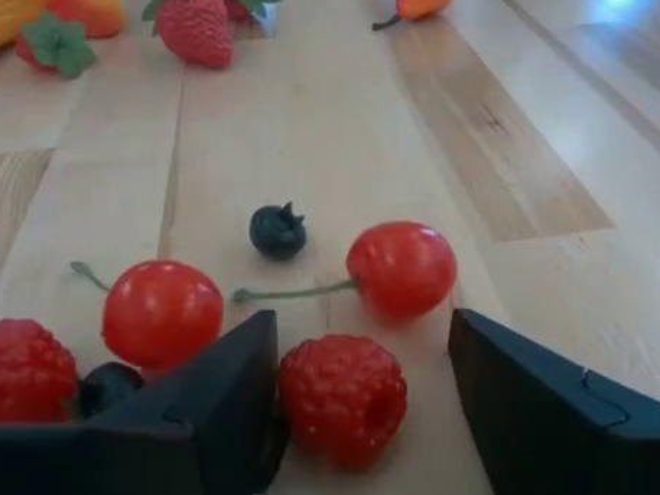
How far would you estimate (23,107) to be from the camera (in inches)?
7.53

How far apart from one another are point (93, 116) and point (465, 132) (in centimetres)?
14.5

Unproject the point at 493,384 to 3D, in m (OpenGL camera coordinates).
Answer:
(0.030, -0.025, -0.085)

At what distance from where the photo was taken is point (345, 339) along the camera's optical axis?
95 mm

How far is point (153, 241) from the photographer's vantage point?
138 millimetres

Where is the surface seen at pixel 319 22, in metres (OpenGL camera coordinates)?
(-0.005, 0.117, -0.243)

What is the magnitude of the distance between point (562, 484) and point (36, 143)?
0.19 meters

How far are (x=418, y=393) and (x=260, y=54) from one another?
17.7cm

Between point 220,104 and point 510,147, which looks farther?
point 220,104

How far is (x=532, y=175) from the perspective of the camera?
15.4cm

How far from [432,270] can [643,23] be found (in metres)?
0.22

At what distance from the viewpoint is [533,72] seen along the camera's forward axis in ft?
0.66

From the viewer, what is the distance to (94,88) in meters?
0.20

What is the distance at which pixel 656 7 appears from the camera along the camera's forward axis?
0.812ft

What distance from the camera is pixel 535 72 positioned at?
0.20m

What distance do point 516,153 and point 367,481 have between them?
4.73 inches

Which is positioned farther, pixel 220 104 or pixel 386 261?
pixel 220 104

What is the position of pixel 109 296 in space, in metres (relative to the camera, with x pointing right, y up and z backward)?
(-0.048, -0.011, -0.101)

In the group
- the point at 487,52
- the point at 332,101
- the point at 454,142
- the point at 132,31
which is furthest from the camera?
the point at 132,31

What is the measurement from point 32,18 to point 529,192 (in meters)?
0.24

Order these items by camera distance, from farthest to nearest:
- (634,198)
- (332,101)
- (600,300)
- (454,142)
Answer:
(332,101), (454,142), (634,198), (600,300)

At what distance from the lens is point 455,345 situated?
103 mm

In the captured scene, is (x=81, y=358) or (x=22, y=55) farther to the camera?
(x=22, y=55)
